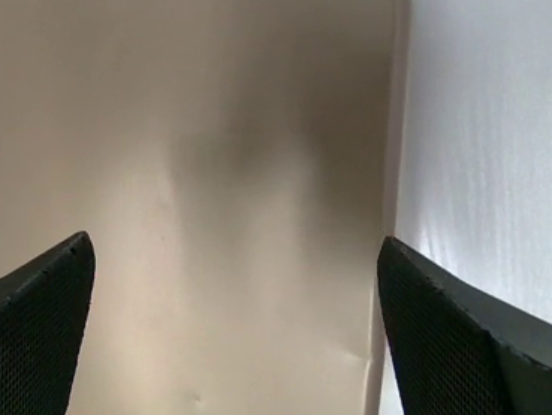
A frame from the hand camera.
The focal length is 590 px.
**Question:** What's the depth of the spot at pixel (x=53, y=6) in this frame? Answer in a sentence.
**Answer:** The distance from the camera to the spot at pixel (x=53, y=6) is 0.188 meters.

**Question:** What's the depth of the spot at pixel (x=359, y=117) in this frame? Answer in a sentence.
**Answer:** The distance from the camera to the spot at pixel (x=359, y=117) is 0.171 meters.

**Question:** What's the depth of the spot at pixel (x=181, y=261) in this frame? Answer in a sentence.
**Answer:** The distance from the camera to the spot at pixel (x=181, y=261) is 0.197 meters.

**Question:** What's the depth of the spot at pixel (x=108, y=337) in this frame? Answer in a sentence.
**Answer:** The distance from the camera to the spot at pixel (x=108, y=337) is 0.215 meters.

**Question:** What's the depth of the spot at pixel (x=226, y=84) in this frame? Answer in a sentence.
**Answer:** The distance from the camera to the spot at pixel (x=226, y=84) is 0.178 meters.

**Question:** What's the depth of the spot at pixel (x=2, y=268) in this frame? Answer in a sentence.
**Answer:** The distance from the camera to the spot at pixel (x=2, y=268) is 0.225 meters.

